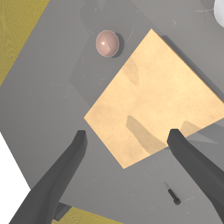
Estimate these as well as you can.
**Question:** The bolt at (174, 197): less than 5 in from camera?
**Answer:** No.

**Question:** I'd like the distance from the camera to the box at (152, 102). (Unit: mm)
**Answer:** Roughly 191 mm.

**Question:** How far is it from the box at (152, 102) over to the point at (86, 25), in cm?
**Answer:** Roughly 22.4 cm.

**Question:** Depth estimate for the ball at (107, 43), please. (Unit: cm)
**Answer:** Roughly 21.9 cm.

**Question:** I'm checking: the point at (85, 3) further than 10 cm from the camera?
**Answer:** Yes.

